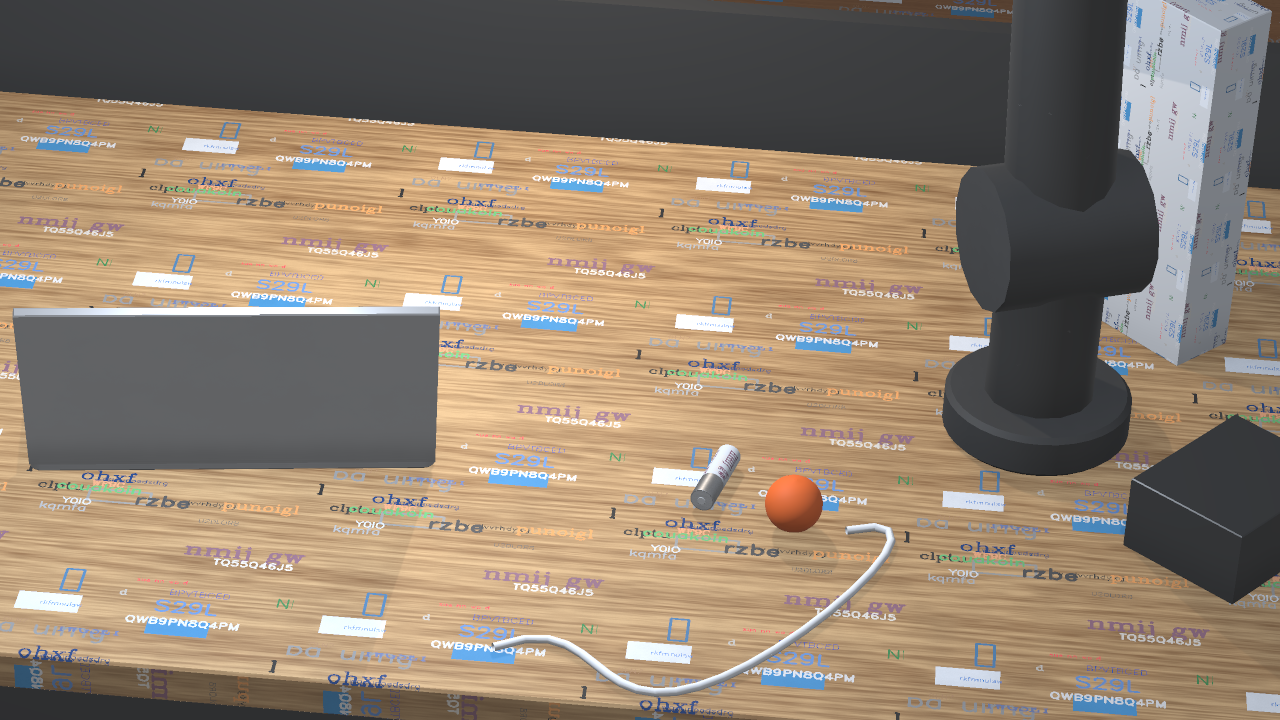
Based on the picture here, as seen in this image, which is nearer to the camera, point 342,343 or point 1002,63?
point 342,343

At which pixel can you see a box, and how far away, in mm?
[1212,510], 2911 mm

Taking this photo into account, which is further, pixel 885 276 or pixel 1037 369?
pixel 885 276

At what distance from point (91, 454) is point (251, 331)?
0.196 meters

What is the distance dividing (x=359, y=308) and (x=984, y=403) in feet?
1.664

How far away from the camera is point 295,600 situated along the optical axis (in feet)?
9.449

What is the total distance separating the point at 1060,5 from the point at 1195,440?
0.349 m

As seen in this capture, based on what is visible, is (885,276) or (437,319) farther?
(885,276)

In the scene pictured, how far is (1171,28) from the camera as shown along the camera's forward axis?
3.060 metres

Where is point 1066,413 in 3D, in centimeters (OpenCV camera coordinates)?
(32.3, 4.1, 305.3)

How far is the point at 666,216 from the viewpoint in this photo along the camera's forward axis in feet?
10.981

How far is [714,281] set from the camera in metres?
3.264

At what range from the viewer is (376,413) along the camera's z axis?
2.965 meters

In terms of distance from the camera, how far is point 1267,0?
18.784 ft

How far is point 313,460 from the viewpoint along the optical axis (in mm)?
3010

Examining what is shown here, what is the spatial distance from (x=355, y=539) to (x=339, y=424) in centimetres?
9.0

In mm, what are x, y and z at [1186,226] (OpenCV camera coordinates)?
(424, -103, 3120)

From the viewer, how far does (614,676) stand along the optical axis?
2.810 m
